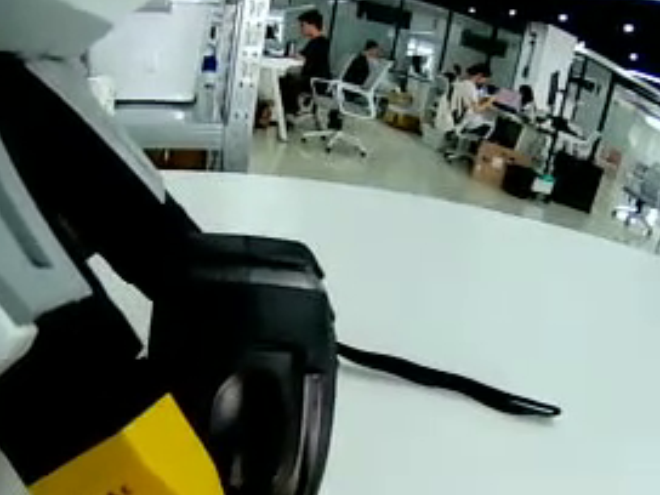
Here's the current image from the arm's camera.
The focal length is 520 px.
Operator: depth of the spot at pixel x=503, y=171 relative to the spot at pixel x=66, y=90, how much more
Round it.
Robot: I'd say 4.5 m.
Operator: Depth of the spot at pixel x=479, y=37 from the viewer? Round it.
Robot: Maybe 5.9 m.
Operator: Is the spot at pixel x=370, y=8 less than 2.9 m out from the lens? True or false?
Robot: false
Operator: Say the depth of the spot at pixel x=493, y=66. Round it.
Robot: The camera is 5.9 m from the spot at pixel x=493, y=66.
